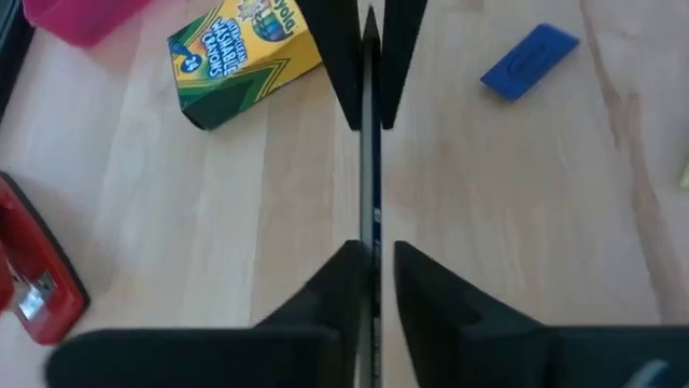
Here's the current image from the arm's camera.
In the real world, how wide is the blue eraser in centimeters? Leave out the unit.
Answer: 2.0
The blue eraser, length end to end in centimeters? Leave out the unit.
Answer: 4.6
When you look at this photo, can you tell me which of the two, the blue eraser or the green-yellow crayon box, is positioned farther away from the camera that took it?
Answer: green-yellow crayon box
